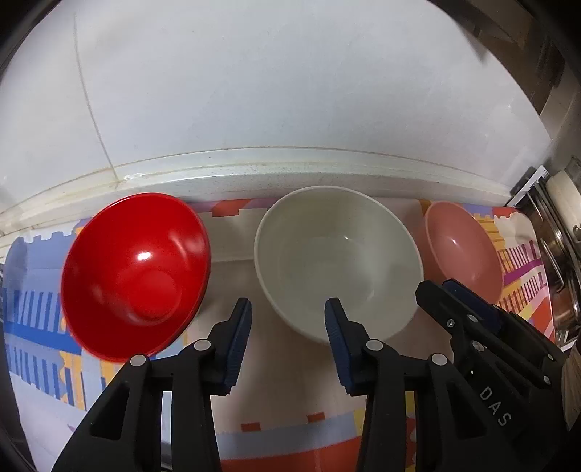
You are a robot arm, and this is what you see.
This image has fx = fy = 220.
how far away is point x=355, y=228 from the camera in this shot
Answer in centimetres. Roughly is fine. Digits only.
20

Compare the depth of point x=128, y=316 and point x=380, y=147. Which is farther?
point x=380, y=147

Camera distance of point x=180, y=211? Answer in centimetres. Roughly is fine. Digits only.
14

